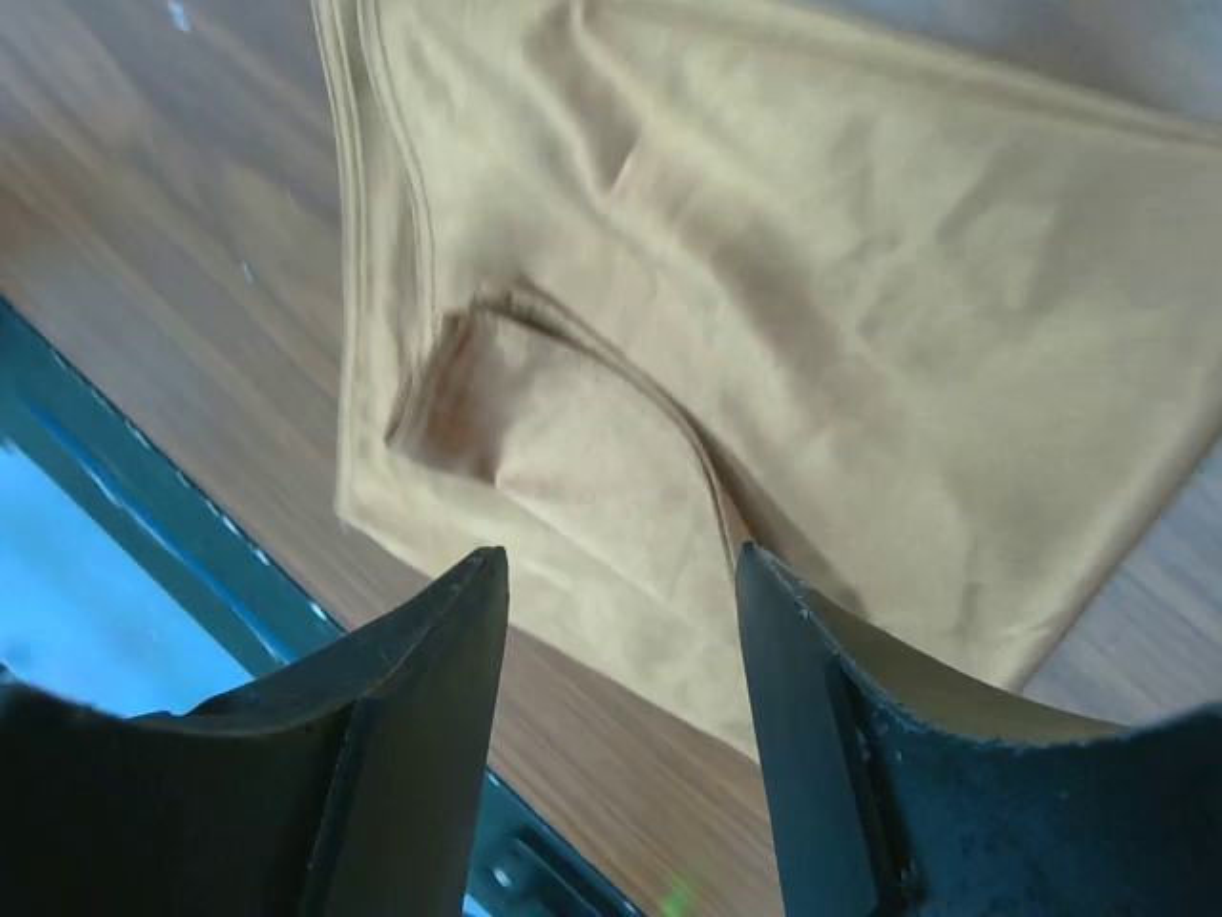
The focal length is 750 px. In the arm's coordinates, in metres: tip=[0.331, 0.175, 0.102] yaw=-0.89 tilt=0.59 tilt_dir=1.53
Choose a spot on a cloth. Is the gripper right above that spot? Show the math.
Cloth: pixel (711, 272)
Where the gripper would land: (758, 400)
Error right in the image: about -0.016 m
Error up in the image: about 0.035 m
Image right, in the arm's axes = (cos(yaw), sin(yaw)) = (cos(-0.89), sin(-0.89)) = (0.629, -0.777)
Image up, in the arm's axes = (-sin(yaw), cos(yaw)) = (0.777, 0.629)
Move = error right * image right + error up * image up = -0.016 * (0.629, -0.777) + 0.035 * (0.777, 0.629) = (0.017, 0.034) m
Target = tip + move = (0.331, 0.175) + (0.017, 0.034) = (0.348, 0.209) m
Distance to move = sqrt(0.017^2 + 0.034^2) = 0.038 m
Lined up (within 0.02 m)? 0.038 >= 0.02, so no
